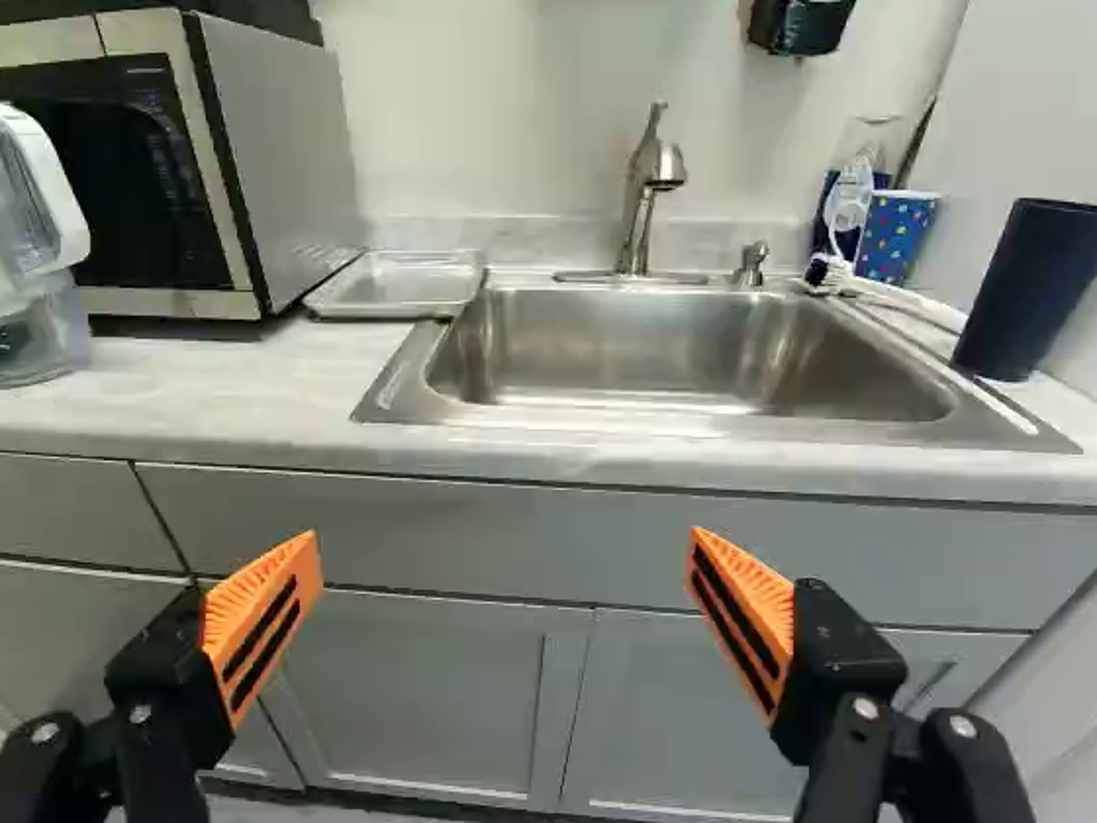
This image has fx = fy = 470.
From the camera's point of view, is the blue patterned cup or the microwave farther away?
blue patterned cup
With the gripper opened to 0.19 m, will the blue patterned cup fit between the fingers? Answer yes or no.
yes
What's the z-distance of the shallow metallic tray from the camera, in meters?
0.751
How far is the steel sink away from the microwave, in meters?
0.671
